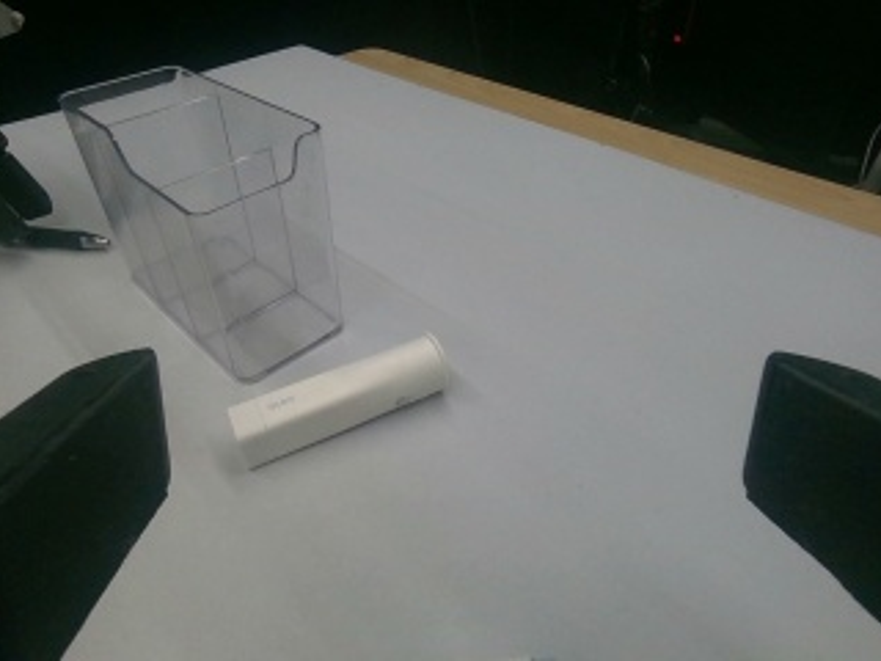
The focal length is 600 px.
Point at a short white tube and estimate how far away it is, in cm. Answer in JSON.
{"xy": [340, 397], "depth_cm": 23.5}
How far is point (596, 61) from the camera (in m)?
1.584
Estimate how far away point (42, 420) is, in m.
0.066
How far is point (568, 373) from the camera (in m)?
0.266
